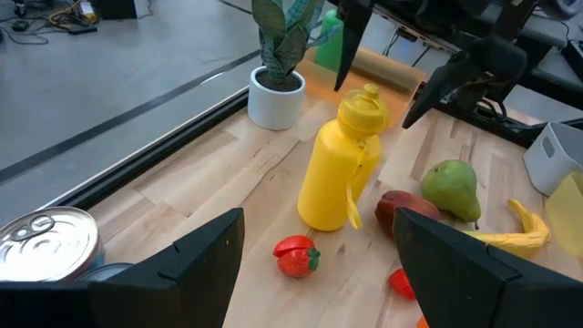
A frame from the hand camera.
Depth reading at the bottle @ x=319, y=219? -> 0.369 metres
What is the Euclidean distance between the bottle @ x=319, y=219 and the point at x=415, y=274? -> 0.281 metres
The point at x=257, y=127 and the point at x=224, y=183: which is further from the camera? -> the point at x=257, y=127
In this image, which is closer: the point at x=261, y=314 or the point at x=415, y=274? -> the point at x=415, y=274
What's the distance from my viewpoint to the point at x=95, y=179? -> 0.355 metres
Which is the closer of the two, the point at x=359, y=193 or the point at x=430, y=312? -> the point at x=430, y=312
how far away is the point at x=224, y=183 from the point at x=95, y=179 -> 0.156 metres
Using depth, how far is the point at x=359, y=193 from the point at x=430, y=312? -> 0.259 metres
